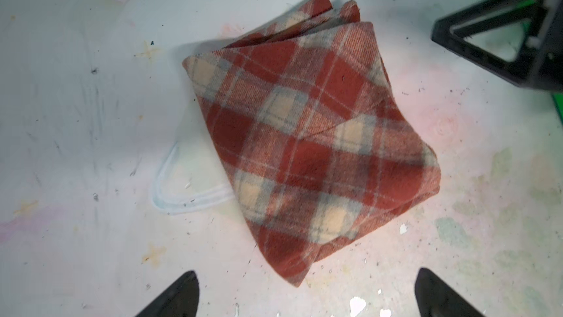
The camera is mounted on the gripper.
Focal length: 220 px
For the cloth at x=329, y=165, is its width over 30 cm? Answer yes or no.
no
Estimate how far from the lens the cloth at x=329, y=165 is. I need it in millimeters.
Looks like 233 mm.
